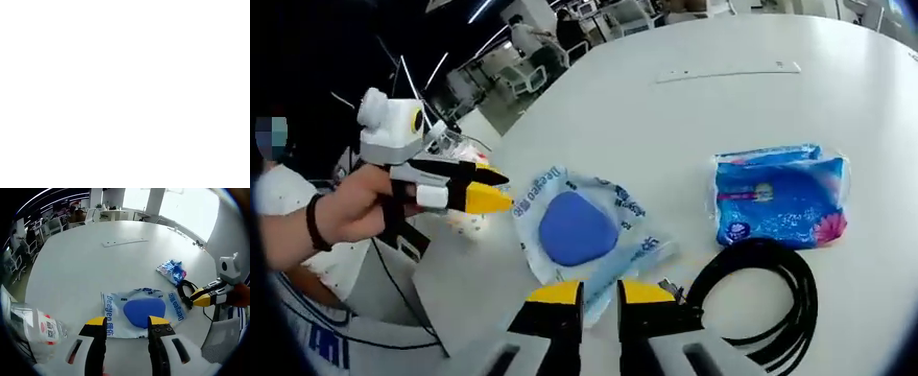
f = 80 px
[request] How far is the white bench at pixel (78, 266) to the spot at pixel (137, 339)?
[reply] 28.6 cm
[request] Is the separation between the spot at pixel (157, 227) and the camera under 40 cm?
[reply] no
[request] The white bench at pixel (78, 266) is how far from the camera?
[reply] 25.2 cm
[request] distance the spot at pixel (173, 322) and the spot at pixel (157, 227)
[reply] 108.7 cm
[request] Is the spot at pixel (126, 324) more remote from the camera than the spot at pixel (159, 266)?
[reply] no
